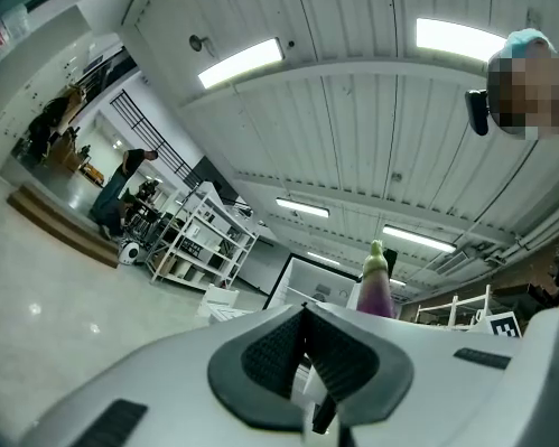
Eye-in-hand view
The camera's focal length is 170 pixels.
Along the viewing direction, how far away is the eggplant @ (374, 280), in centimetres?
That's 18.1 centimetres.

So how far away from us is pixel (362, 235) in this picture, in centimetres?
381.9 centimetres.

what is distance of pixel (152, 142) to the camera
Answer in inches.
I'd say 206.9 inches.

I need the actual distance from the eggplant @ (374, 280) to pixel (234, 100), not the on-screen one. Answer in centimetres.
I get 287.9 centimetres.

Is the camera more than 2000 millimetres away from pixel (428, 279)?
Yes.

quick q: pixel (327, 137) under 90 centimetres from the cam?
No.

